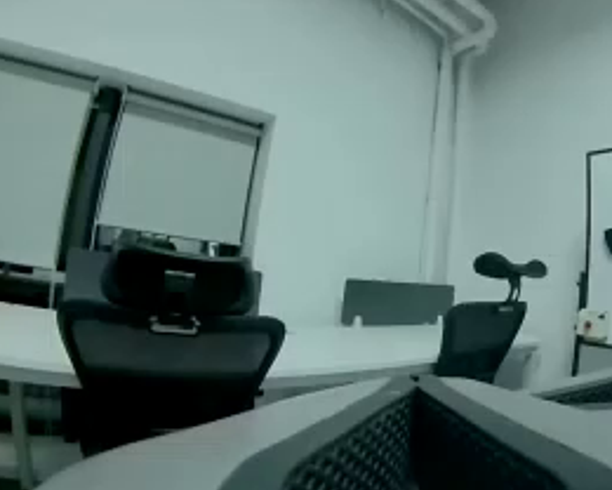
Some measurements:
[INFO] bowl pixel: no bowl visible
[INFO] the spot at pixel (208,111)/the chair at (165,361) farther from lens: spot at pixel (208,111)
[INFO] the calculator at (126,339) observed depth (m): no calculator in view
